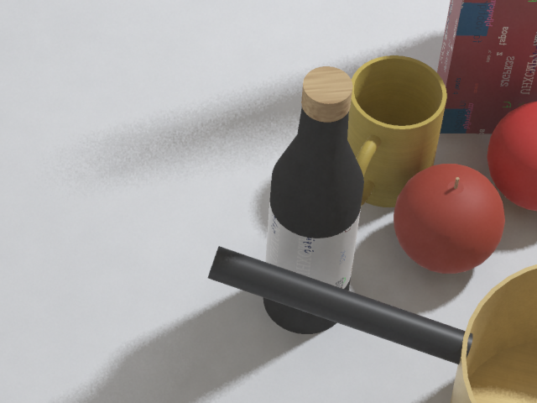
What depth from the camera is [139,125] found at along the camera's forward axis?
1266 mm

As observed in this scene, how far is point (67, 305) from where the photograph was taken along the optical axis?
3.819 ft

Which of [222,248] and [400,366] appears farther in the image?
[400,366]

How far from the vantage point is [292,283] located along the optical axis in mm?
1043

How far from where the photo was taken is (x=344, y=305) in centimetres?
104.4

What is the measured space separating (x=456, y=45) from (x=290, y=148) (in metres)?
0.210

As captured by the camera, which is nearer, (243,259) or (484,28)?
(243,259)

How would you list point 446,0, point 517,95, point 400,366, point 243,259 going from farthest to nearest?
point 446,0, point 517,95, point 400,366, point 243,259

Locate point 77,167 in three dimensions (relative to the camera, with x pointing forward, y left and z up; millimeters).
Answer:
(1239, 143, 26)

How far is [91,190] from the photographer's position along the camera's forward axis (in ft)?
4.024

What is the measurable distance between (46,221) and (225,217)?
13.1 cm

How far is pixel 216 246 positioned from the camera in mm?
1200

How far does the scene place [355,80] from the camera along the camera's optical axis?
1.181m

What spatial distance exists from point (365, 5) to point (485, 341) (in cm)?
35.3

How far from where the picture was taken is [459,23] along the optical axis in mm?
1175

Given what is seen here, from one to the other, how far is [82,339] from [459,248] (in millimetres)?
269

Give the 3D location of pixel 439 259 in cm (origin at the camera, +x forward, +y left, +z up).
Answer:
(115.3, -11.9, -4.1)
